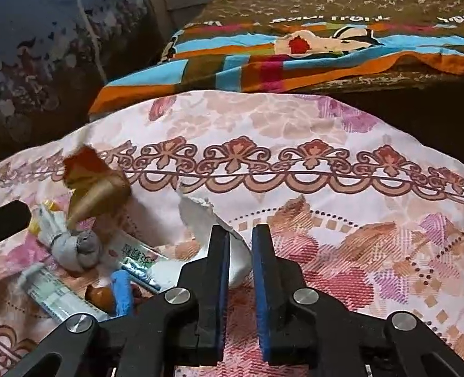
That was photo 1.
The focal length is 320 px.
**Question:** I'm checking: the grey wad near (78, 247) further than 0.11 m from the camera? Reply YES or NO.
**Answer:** YES.

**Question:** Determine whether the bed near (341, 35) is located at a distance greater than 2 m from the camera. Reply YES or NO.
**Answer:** NO.

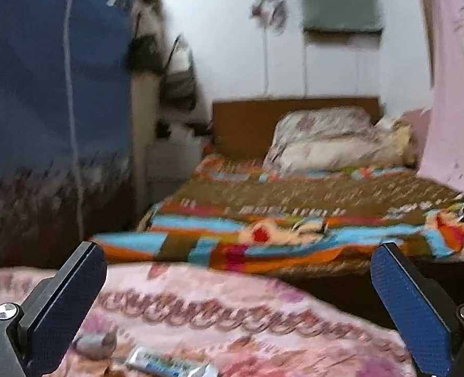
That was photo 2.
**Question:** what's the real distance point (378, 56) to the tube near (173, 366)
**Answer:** 2.854 m.

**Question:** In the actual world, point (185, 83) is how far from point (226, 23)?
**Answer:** 0.656 m.

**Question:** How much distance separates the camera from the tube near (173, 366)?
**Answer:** 0.227 m.

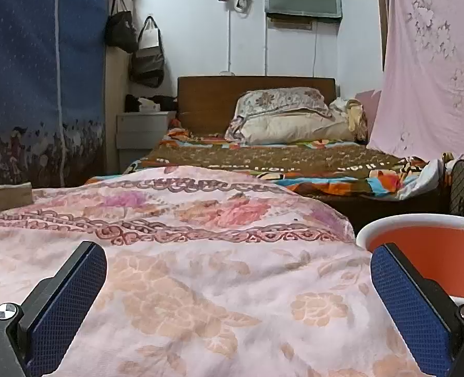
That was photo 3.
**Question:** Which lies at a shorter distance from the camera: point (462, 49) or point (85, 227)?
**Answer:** Point (85, 227).

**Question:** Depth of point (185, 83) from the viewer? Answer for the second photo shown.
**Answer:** 2.559 m.

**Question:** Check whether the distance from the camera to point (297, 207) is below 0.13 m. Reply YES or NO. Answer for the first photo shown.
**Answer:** NO.

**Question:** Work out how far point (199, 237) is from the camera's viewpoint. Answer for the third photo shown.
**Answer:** 0.294 m.

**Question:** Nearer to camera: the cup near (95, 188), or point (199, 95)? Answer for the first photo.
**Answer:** The cup near (95, 188).

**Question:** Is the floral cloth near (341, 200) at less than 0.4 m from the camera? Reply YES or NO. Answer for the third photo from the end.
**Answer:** YES.

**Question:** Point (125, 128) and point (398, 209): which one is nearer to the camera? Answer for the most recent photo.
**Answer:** Point (398, 209).

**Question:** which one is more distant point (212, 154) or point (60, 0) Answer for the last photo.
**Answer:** Point (212, 154).

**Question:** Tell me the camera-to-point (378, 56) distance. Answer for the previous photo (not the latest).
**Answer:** 2.407 m.

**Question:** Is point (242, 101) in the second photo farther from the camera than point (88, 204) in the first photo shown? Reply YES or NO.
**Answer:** YES.

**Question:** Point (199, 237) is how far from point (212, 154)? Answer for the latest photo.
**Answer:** 1.495 m.

